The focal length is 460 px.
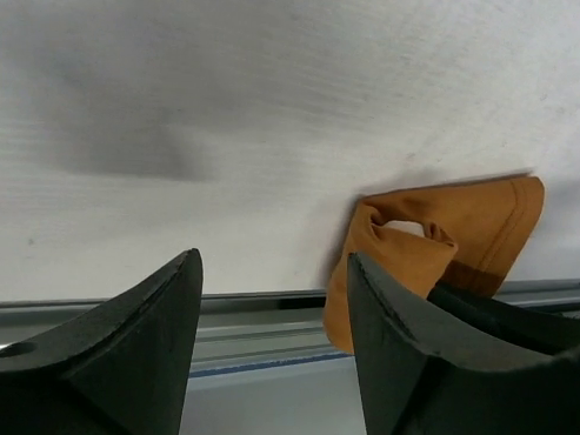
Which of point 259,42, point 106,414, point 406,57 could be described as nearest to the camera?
point 106,414

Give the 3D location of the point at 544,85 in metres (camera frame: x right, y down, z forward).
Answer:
(0.103, -0.054, 0.185)

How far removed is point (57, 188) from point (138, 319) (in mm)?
82

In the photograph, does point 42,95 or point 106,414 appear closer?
point 106,414

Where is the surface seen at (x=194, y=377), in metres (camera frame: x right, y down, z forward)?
(-0.065, 0.110, 0.320)

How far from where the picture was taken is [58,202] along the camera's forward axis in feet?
0.514

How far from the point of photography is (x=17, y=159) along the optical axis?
138mm

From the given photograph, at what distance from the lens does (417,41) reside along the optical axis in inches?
5.83

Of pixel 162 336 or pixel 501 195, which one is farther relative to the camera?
pixel 501 195

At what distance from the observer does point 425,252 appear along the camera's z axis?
0.655 feet

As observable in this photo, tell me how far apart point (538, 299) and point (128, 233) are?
1.191 ft

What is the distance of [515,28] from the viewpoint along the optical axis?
0.512 ft

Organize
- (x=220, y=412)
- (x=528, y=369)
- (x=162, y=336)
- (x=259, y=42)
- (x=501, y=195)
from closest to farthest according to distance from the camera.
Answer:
(x=528, y=369) → (x=162, y=336) → (x=259, y=42) → (x=501, y=195) → (x=220, y=412)

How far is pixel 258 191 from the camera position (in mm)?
183

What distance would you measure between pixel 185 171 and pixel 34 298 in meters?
0.092

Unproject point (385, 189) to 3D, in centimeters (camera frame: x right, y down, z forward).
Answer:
(4.3, -1.3, 20.9)

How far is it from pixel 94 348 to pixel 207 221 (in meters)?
0.116

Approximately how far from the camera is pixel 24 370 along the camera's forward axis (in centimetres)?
5.4

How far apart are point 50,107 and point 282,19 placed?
7.0 cm

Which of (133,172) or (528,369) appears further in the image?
(133,172)

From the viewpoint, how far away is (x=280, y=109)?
154 millimetres

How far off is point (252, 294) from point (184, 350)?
12.7 centimetres

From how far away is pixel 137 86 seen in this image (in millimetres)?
131
